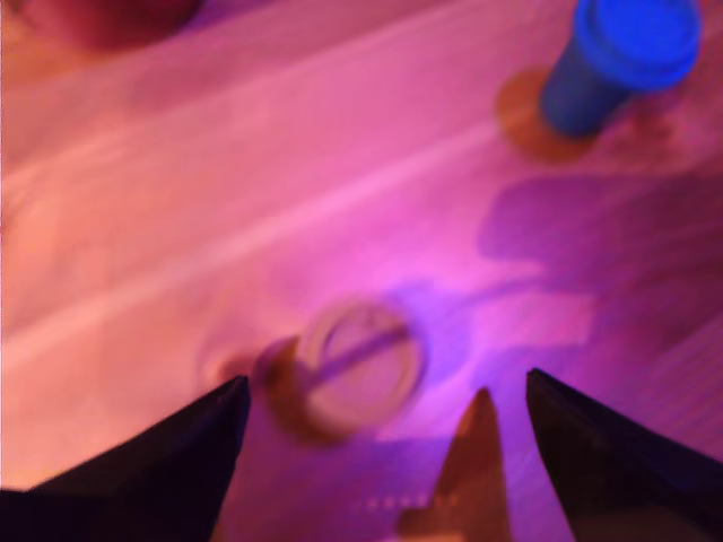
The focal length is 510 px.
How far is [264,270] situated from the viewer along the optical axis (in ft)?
0.489

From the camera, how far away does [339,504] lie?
0.135 meters

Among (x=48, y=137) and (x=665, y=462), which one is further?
(x=48, y=137)

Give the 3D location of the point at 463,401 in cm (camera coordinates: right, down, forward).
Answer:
(2.8, 3.6, 14.6)

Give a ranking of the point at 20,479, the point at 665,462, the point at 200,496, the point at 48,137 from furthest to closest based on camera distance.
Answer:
the point at 48,137, the point at 20,479, the point at 200,496, the point at 665,462

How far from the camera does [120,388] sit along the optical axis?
5.33 inches

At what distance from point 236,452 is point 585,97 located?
5.47 inches

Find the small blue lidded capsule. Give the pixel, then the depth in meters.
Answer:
(619,62), 0.138 meters

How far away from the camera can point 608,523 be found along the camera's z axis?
0.297 ft

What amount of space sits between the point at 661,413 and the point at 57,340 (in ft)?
0.567

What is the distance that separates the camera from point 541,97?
0.574ft

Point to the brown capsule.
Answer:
[356, 367]

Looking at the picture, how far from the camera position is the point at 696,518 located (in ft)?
0.223

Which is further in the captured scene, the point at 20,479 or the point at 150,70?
the point at 150,70

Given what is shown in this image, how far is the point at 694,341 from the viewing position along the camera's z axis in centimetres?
16.0

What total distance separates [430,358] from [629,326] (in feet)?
0.211

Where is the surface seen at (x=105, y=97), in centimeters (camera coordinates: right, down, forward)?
(-8.0, -5.5, 15.7)

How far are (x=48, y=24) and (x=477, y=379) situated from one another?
162 millimetres

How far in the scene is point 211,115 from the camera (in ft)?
0.526
